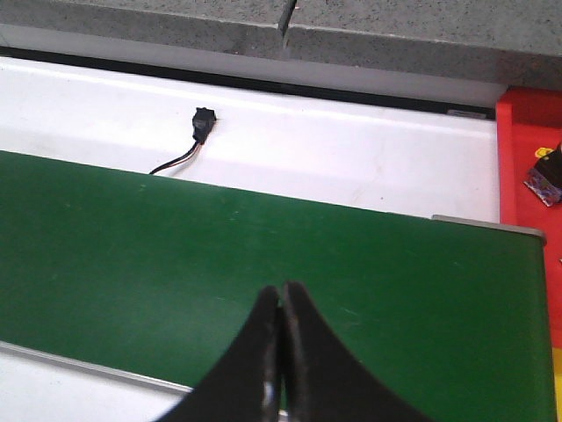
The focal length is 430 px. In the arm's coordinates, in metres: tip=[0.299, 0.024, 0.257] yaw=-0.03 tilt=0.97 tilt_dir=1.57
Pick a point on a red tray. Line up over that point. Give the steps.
Red tray: pixel (529, 113)
Going straight down, the gripper lands at: (302, 420)
Offset right in the image ~ 0.234 m
Offset up in the image ~ 0.273 m
Image right, in the arm's axes = (cos(yaw), sin(yaw)) = (cos(-0.03), sin(-0.03)) = (1.000, -0.030)
Image up, in the arm's axes = (-sin(yaw), cos(yaw)) = (0.030, 1.000)
Move = offset right * image right + offset up * image up = 0.234 * (1.000, -0.030) + 0.273 * (0.030, 1.000) = (0.242, 0.266) m
Goal = tip + move = (0.299, 0.024) + (0.242, 0.266) = (0.541, 0.290) m
Length of the move = sqrt(0.242**2 + 0.266**2) = 0.360 m
Lined up already (within 0.02 m)? 0.360 >= 0.02, so no
